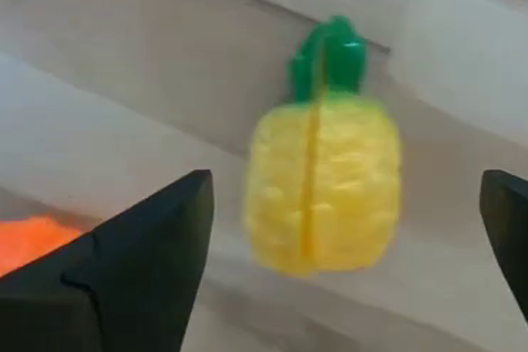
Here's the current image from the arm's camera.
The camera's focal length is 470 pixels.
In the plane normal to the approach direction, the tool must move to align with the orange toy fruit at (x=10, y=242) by 103 mm left and 30 mm down.
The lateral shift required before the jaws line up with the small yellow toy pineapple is 9 mm left.
